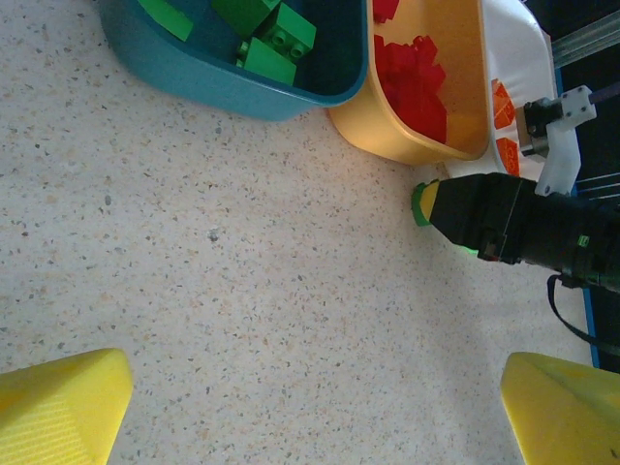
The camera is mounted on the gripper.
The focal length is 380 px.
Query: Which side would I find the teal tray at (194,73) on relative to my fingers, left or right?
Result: Should be left.
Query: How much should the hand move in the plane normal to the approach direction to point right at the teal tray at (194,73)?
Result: It's 2.5 inches left and 2.3 inches up.
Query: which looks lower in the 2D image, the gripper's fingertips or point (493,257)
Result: The gripper's fingertips are lower in the 2D image.
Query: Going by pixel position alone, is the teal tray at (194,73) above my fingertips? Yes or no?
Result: Yes.
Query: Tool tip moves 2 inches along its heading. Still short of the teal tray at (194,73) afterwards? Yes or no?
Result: yes
